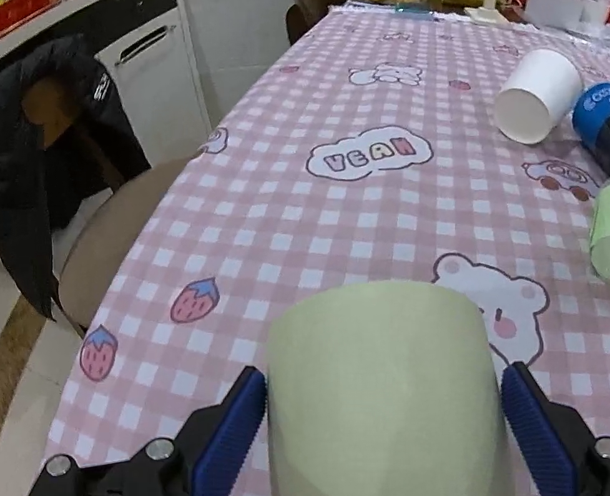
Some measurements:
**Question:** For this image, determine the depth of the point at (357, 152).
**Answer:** ~28.6 cm.

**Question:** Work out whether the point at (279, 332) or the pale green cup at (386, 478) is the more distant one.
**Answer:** The point at (279, 332).

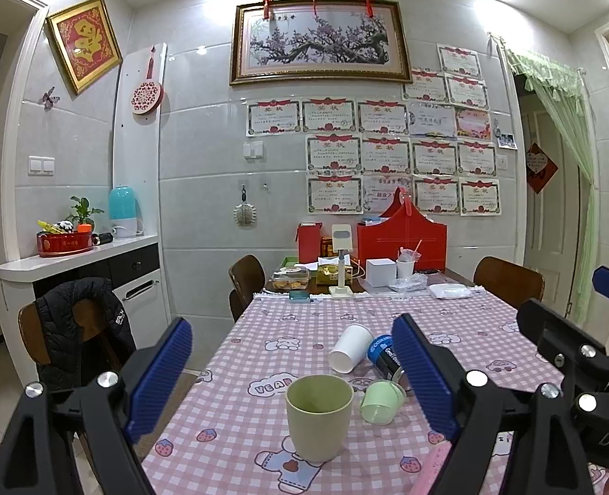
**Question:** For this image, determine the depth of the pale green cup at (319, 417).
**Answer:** ~27.1 cm.

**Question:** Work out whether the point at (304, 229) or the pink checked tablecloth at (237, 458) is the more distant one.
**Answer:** The point at (304, 229).

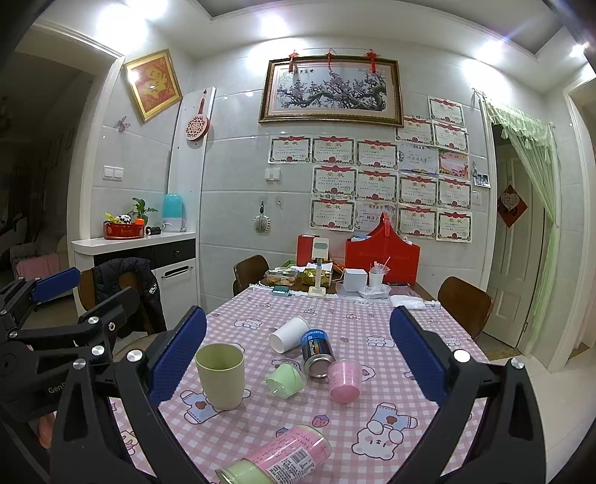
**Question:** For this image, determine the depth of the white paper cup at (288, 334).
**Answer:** ~51.2 cm.

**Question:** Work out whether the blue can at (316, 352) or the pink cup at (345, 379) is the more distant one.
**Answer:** The blue can.

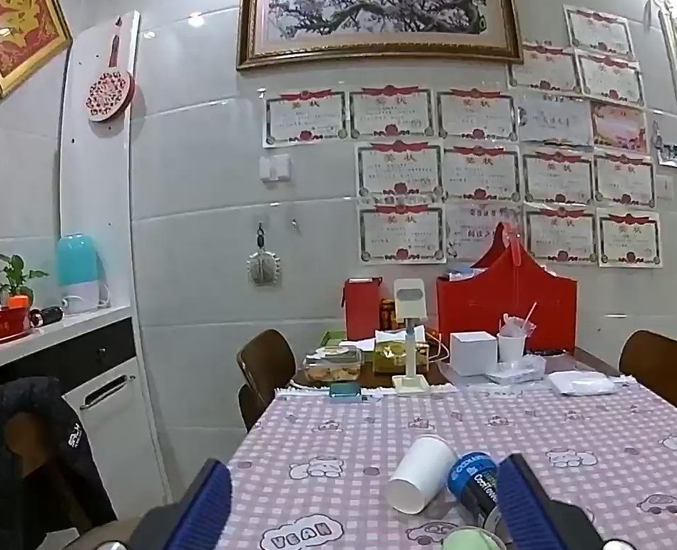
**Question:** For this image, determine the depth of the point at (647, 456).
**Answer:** ~50.9 cm.

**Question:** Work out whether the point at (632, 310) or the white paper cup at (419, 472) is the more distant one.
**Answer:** The point at (632, 310).

